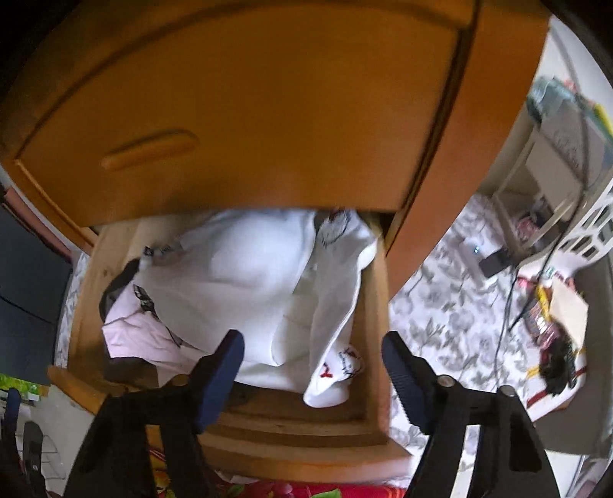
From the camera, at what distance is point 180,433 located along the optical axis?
0.156 ft

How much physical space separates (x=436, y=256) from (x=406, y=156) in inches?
15.40

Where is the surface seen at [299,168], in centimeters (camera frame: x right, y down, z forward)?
(-0.8, -6.6, 14.3)

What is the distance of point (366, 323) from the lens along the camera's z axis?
0.649 feet

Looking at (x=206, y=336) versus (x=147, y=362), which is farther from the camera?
(x=147, y=362)

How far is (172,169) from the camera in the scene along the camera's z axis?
0.14 m

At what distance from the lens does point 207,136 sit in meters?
0.12

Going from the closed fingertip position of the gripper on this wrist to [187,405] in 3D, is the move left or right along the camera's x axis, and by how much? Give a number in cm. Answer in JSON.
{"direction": "left", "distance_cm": 4.2}

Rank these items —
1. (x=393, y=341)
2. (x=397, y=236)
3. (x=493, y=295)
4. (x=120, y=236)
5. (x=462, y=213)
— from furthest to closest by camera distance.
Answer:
(x=462, y=213) > (x=493, y=295) > (x=120, y=236) > (x=397, y=236) > (x=393, y=341)

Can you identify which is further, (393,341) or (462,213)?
(462,213)

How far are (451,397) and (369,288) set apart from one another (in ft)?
0.47

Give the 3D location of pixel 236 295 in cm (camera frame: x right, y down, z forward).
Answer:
(-5.7, 2.0, 17.3)

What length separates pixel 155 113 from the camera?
0.305 feet

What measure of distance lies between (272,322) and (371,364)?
3.42 inches

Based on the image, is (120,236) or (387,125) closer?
(387,125)

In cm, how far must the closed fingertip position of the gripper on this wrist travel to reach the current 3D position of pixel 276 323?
6.2

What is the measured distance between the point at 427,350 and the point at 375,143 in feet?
1.25

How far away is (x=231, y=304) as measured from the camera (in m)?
0.17

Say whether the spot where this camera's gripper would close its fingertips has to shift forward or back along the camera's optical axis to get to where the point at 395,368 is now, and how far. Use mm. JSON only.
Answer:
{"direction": "back", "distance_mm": 39}

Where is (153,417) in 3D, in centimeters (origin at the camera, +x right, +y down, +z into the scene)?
(-5.2, 4.9, 5.4)

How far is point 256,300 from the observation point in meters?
0.18

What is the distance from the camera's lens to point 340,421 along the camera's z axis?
165 mm

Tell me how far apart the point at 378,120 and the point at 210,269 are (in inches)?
6.66

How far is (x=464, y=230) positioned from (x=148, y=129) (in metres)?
0.61

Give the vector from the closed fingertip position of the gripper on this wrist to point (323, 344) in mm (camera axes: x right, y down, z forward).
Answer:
(8, 19, 39)

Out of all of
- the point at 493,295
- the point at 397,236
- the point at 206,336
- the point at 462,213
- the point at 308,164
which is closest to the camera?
the point at 308,164

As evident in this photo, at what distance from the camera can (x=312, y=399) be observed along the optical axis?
16.1cm
